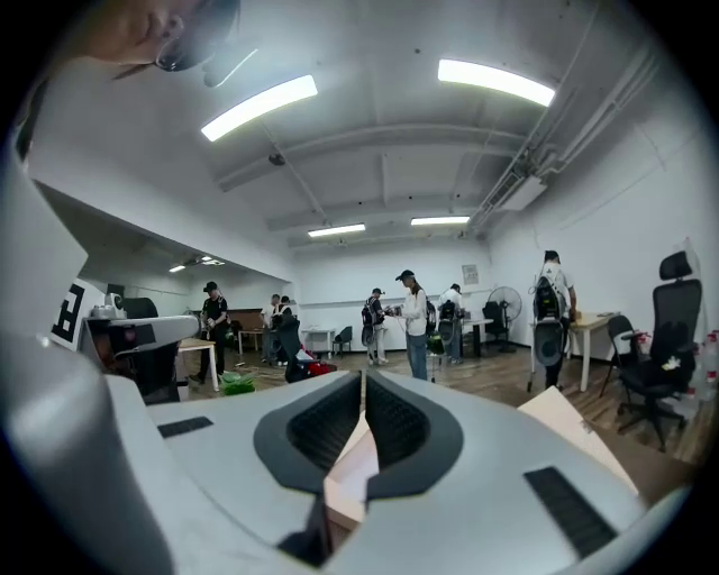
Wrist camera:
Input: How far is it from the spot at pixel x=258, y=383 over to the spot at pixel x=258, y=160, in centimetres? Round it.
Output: I'd say 369 cm.
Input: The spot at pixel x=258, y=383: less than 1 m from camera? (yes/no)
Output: No.
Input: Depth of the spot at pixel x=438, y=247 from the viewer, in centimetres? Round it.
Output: It's 443 cm away.
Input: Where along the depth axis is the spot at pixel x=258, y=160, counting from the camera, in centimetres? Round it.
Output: Somewhere near 203 cm.
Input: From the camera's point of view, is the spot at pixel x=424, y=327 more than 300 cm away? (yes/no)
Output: No.
